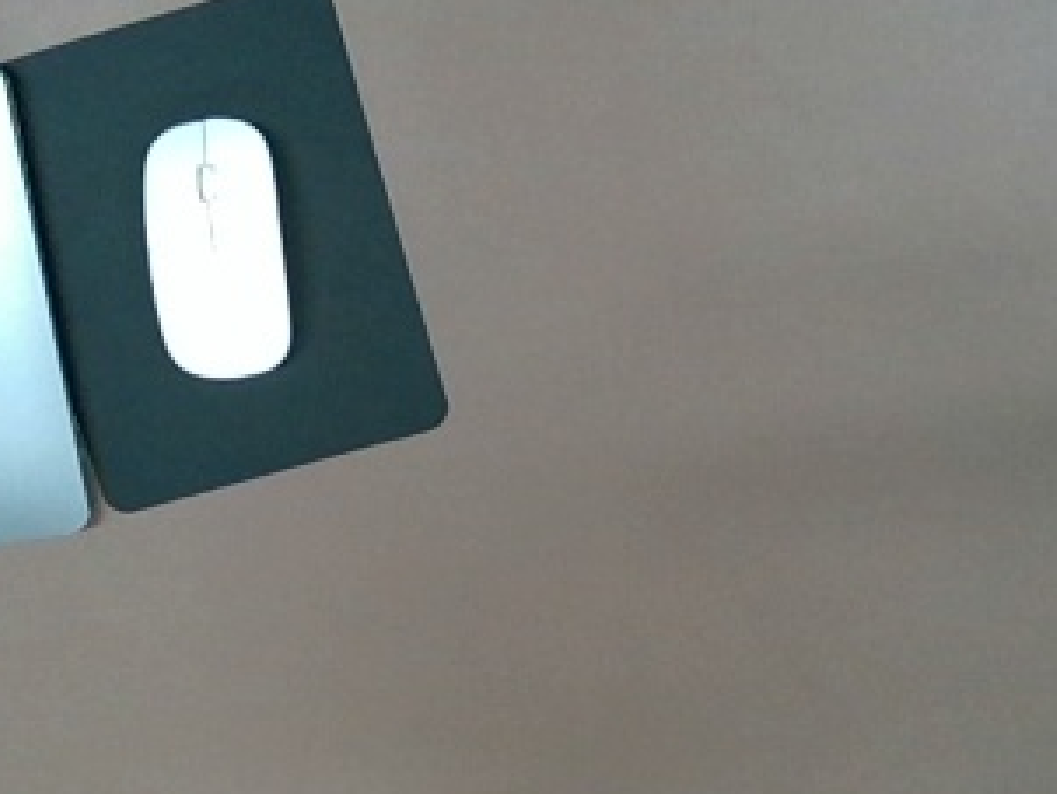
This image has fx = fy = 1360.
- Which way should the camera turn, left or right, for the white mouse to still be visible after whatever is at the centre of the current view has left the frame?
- left
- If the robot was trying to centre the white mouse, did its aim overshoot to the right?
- yes
